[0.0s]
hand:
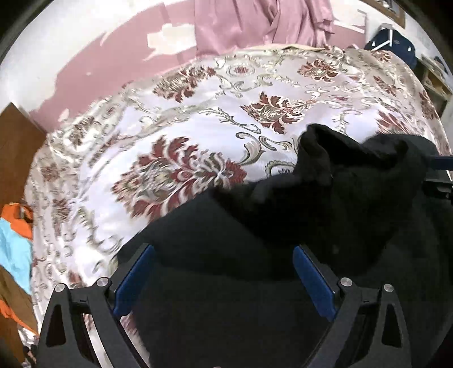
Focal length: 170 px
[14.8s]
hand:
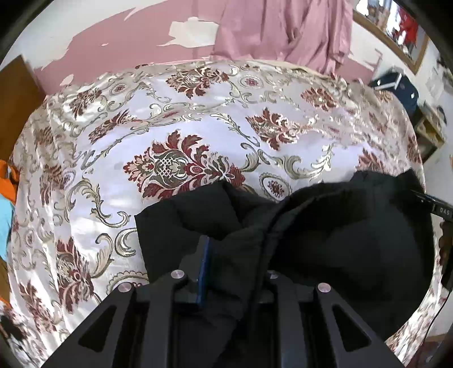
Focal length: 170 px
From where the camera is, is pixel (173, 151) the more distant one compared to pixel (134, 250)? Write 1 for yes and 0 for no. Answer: 1
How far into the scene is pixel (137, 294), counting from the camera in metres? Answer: Approximately 0.067 m
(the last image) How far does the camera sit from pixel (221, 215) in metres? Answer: Approximately 0.224 m
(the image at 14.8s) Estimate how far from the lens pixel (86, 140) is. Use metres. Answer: Approximately 0.376 m
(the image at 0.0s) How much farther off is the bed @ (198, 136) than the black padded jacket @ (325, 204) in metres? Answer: Approximately 0.114 m
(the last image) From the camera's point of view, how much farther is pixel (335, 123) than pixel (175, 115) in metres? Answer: Approximately 0.079 m
